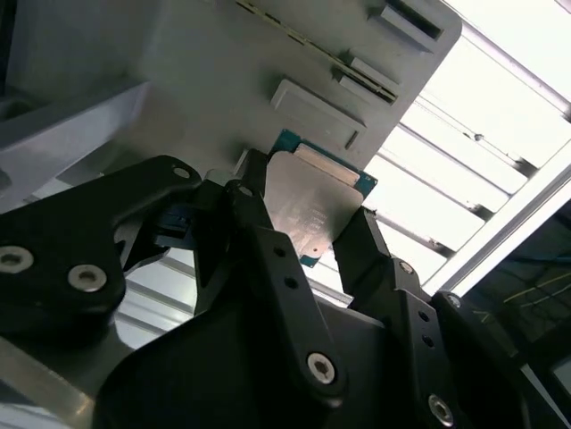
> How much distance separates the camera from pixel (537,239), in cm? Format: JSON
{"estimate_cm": 117.3}
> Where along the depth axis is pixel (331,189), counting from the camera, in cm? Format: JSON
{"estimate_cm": 14.0}
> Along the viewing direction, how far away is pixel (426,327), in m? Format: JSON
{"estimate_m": 0.088}
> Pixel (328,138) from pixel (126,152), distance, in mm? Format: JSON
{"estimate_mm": 130}
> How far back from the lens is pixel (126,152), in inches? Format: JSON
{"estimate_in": 9.0}
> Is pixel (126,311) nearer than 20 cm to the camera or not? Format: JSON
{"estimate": false}
